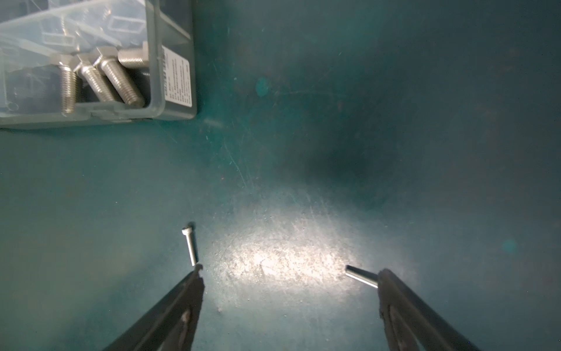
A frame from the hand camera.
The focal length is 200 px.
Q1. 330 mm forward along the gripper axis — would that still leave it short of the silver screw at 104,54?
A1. no

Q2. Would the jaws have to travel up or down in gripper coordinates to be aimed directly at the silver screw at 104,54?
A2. up

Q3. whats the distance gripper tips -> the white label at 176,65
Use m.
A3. roughly 0.158 m

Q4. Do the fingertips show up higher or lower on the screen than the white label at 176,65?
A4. lower

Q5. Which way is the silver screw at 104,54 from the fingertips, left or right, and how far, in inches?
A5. 6.2 in left

